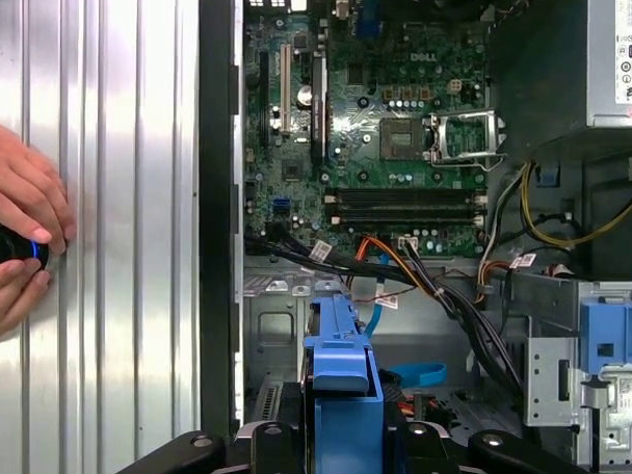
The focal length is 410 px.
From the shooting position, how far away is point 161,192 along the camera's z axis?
431 millimetres

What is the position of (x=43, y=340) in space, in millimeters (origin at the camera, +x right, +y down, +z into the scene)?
(-289, 109, 427)

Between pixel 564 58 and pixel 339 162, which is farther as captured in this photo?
pixel 339 162

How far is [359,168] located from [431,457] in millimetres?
343

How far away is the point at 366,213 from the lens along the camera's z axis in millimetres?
407

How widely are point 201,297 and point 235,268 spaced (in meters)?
0.03

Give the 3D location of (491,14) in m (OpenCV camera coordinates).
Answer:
(0.166, -0.211, 0.392)

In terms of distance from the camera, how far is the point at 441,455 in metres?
0.10

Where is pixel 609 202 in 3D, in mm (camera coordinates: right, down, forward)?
(280, -33, 393)

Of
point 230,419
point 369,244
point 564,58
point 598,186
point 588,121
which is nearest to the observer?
point 230,419

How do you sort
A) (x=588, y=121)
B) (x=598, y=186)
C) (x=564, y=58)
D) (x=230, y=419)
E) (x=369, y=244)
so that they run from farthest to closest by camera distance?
(x=598, y=186) → (x=369, y=244) → (x=564, y=58) → (x=588, y=121) → (x=230, y=419)

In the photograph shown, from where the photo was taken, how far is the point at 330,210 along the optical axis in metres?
0.40

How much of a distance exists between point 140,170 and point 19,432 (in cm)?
30.7

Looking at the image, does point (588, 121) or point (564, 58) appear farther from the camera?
point (564, 58)

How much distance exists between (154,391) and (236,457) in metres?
0.37

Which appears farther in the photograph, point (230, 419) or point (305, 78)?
point (305, 78)

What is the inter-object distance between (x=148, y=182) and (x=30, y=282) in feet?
0.49

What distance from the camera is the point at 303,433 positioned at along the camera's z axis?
0.12 metres

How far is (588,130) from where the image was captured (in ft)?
0.95

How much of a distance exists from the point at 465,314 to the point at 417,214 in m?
0.11

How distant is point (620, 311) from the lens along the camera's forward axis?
0.27 metres

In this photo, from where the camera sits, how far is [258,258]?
42.0cm

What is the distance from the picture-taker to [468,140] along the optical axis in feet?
1.37
